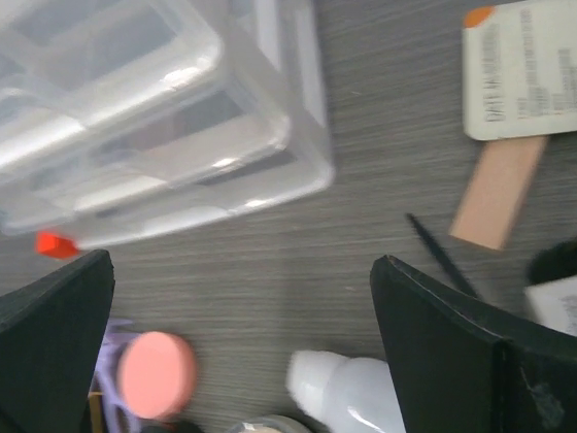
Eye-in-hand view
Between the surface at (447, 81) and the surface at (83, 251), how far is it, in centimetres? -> Close to 31.2 centimetres.
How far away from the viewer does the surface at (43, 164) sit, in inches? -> 8.8 inches.
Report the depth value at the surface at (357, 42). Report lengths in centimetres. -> Roughly 31.8 centimetres.
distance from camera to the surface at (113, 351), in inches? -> Maybe 12.0 inches.
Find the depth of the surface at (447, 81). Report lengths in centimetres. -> The camera is 28.0 centimetres from the surface at (447, 81).
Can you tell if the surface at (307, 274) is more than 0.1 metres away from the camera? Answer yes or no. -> yes
